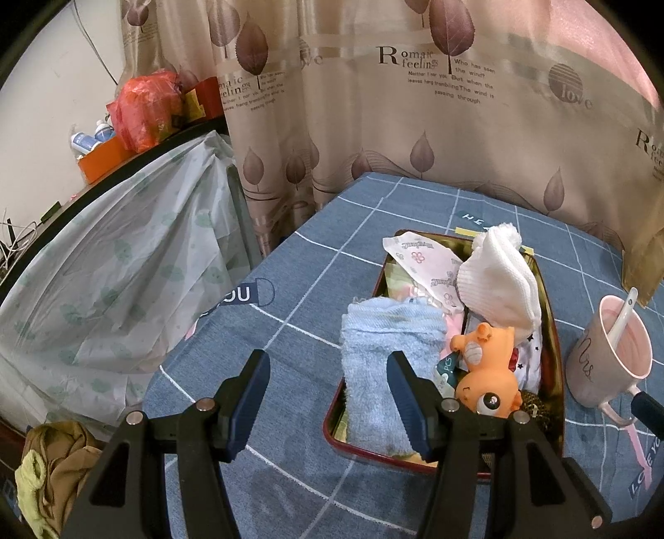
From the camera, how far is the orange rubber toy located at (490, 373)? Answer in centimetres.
I'd estimate 14.2 centimetres.
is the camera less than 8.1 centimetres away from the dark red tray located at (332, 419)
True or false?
false
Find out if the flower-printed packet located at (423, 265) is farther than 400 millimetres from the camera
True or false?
false
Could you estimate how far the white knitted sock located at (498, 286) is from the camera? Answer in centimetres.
Its depth is about 15.7 centimetres.
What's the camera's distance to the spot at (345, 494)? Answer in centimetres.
Estimated at 14.0 centimetres.
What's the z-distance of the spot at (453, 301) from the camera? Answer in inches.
It's about 8.1 inches away.
